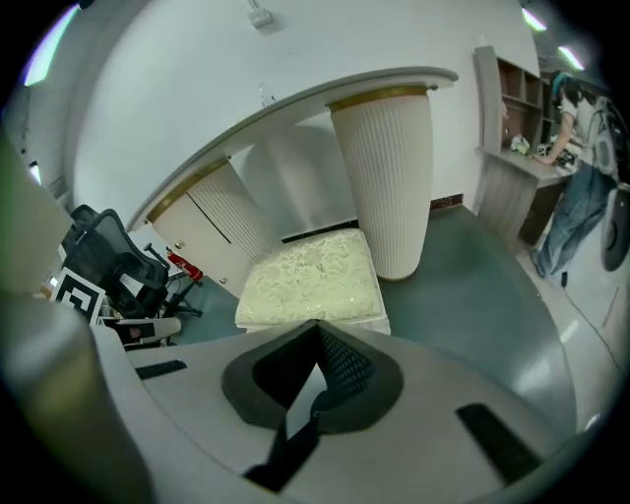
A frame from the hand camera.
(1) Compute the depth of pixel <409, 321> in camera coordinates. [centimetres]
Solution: 51.8
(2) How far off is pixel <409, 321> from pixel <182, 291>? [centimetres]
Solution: 168.7
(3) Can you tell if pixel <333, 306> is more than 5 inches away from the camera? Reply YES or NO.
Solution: YES
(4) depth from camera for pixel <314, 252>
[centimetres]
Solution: 36.7
